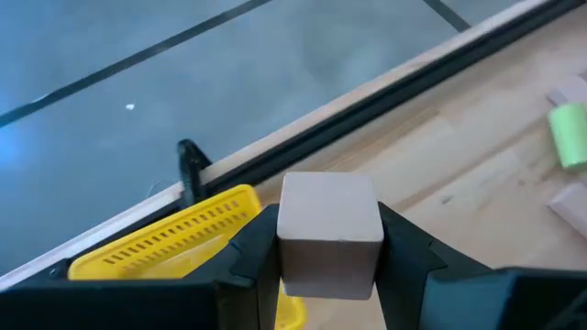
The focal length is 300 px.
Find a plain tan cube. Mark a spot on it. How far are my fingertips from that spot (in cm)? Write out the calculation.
Where the fingertips would meet: at (323, 219), depth ≈ 11.0 cm
Plain tan cube: at (327, 233), depth ≈ 8.0 cm
Ahead = object depth − fingertip depth = 8.0 − 11.0 = -3.0 cm
Right of the fingertips ≈ -0.1 cm
Down from the fingertips ≈ -0.1 cm
Straight-line distance = √(ahead² + right² + down²) = √((-3.0)² + (-0.1)² + (-0.1)²) = 3.0 cm
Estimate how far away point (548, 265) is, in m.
0.24
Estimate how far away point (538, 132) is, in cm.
28.9
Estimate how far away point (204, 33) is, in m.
1.45
